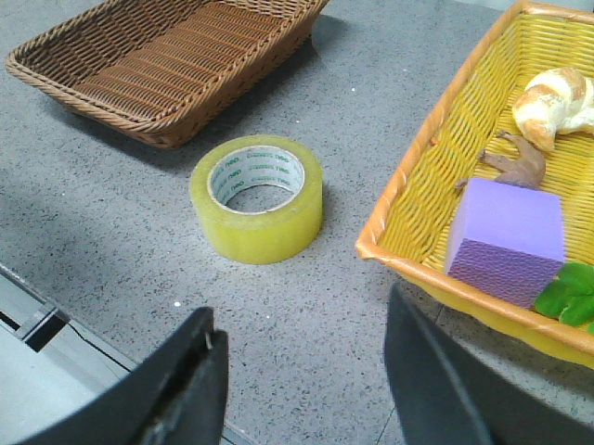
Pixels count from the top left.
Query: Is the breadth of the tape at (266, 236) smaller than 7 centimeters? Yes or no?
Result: no
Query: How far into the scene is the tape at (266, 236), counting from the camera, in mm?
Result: 355 millimeters
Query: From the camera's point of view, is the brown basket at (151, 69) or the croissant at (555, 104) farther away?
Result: the brown basket
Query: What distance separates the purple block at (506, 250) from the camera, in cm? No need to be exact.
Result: 29 centimeters
